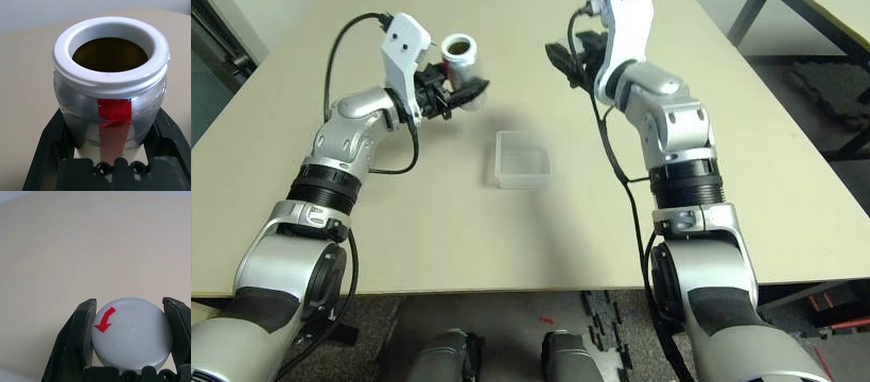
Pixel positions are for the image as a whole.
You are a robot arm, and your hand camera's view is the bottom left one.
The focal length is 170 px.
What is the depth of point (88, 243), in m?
0.445
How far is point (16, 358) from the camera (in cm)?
22.1
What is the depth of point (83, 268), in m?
0.371
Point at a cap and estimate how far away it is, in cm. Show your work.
Position in the image: (136, 341)
Edges: (92, 336), (171, 336)
Span in pixels = 171 - 92 = 79 px
Physical span ≈ 4.8 cm
Depth = focal length * physical span / span in pixels = 170 * 4.8 / 79 = 10.3 cm
